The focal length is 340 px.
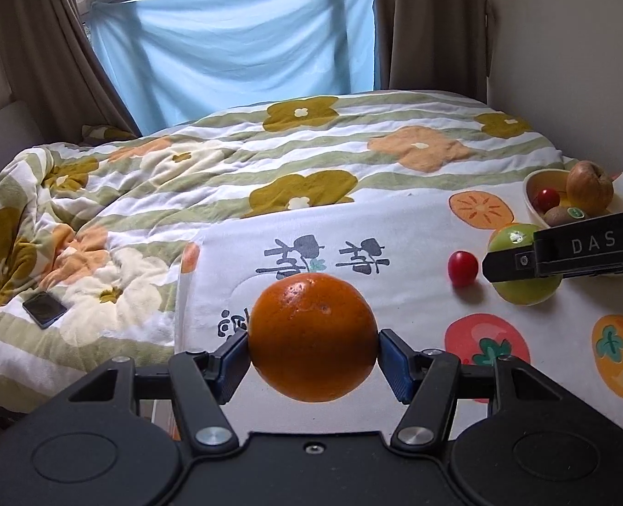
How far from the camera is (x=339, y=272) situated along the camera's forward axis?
12.93 inches

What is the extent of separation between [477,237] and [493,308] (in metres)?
0.10

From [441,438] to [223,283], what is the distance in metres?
0.29

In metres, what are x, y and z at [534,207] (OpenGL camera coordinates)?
(0.283, 0.060, -0.366)

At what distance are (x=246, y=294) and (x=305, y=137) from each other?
79.3 centimetres

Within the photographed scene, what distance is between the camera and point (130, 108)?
138.6 cm

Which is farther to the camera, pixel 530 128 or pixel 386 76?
pixel 386 76

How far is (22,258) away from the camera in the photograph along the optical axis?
2.052ft

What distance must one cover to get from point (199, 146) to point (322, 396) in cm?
105.7

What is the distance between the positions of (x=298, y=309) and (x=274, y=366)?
24mm

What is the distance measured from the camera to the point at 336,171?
824 mm

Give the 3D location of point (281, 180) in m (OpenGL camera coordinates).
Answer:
(-0.075, 0.181, -0.834)

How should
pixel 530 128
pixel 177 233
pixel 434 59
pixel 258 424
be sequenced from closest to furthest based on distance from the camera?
pixel 258 424 → pixel 177 233 → pixel 530 128 → pixel 434 59

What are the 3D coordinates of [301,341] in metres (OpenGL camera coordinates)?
(-0.004, -0.032, -0.123)

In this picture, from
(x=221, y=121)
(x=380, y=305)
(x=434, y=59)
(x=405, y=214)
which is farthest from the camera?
(x=434, y=59)

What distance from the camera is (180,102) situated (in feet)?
4.69

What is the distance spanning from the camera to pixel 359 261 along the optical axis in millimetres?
338

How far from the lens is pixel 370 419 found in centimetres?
21.8

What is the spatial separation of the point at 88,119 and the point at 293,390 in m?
1.76

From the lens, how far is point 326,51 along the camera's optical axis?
1.40m

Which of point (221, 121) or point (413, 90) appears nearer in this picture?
point (221, 121)

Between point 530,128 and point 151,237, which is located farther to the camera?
point 530,128

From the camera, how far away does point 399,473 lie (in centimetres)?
5.1
